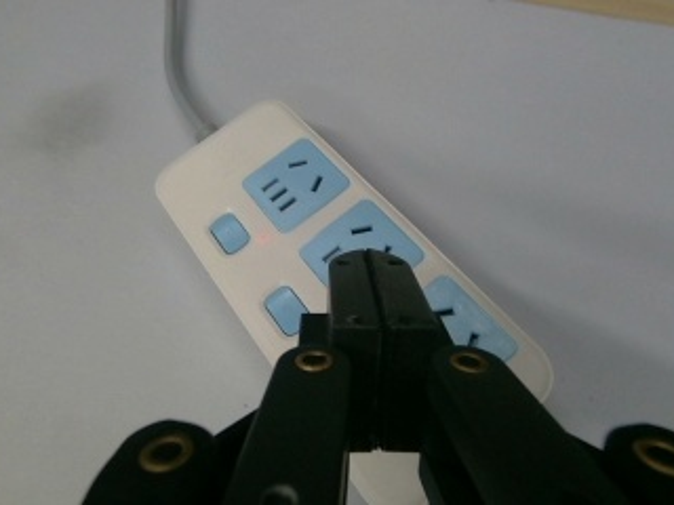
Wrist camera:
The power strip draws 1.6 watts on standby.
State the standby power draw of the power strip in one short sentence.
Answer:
The power strip draws 1.6 watts on standby.
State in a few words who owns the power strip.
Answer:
Can't tell from the photo
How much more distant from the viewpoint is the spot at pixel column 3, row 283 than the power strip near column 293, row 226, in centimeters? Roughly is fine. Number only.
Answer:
5
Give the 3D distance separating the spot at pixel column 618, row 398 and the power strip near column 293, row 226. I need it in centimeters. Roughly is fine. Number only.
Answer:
13
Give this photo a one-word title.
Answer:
Outlets
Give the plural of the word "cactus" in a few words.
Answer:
Cacti or cactuses
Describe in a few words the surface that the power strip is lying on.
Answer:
A plain, pale grey surface
